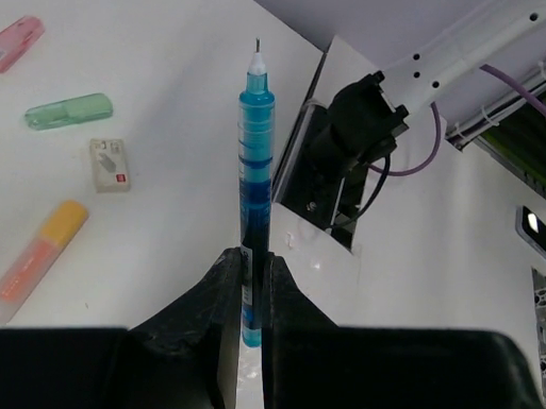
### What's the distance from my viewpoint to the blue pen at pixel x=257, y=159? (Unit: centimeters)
11.2 centimeters, roughly.

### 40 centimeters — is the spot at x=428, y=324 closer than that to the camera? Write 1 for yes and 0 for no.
0

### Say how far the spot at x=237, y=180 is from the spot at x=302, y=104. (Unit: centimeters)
Roughly 19.2 centimeters.

